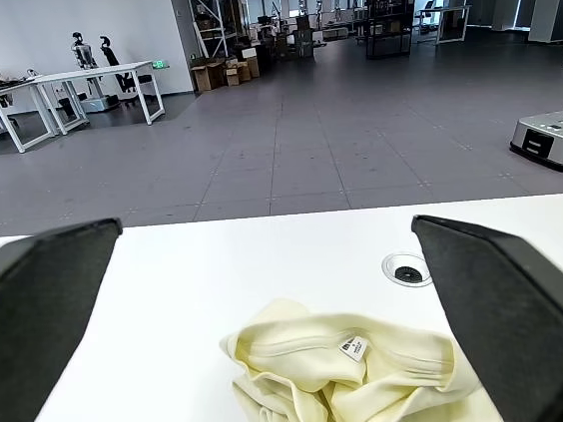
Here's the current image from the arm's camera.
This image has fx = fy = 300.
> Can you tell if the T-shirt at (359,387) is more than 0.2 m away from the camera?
Yep.
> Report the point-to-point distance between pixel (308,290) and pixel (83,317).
roughly 0.320 m
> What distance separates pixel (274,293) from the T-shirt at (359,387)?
They're about 0.169 m apart.
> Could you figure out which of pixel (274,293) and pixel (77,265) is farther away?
That's pixel (274,293).
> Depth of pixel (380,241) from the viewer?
The camera is 0.438 m from pixel (380,241).
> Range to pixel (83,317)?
I'd say 0.081 m.
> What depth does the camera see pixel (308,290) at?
Approximately 0.381 m.
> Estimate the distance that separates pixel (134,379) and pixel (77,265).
Approximately 0.300 m.
